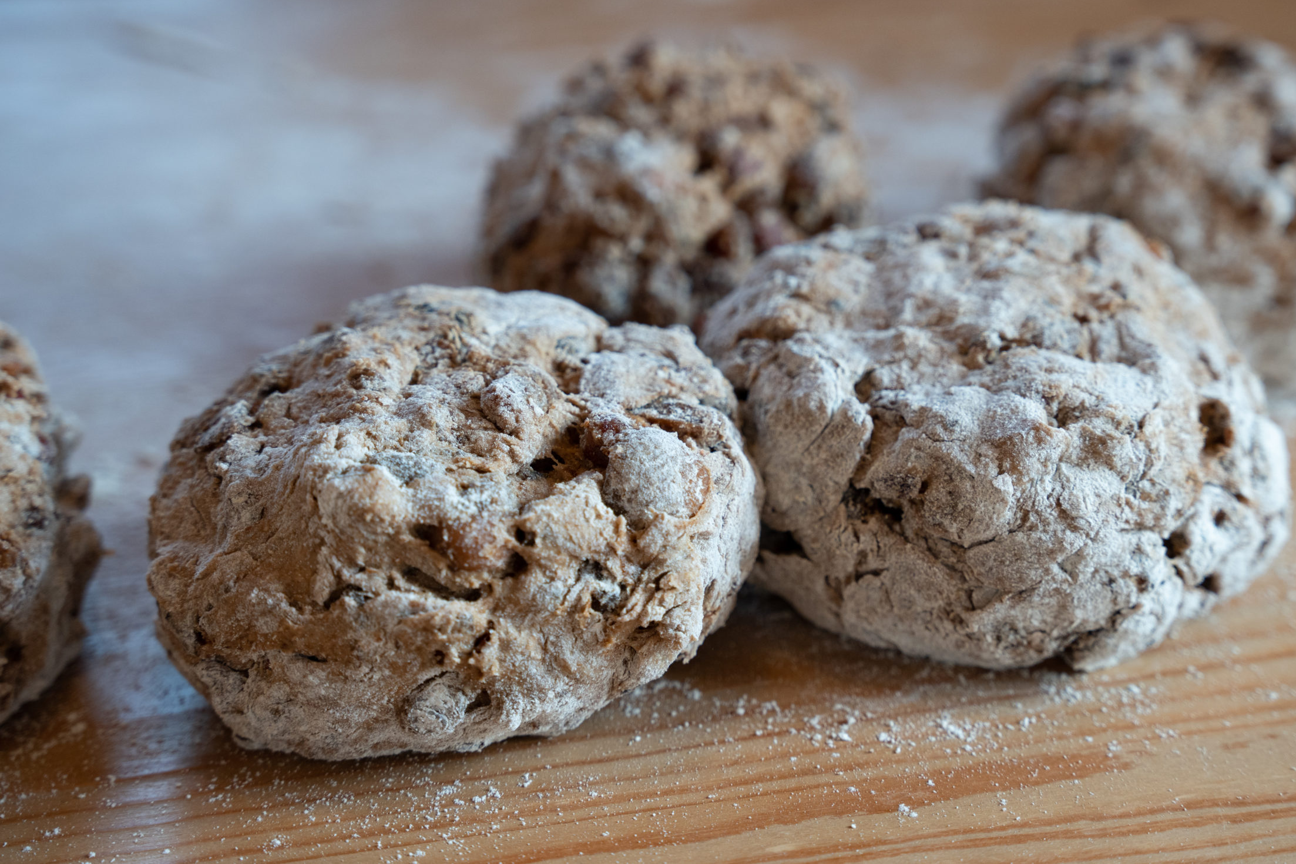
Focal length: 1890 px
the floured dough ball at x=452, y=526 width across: 4.9 in
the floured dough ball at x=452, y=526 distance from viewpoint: 15.0 in
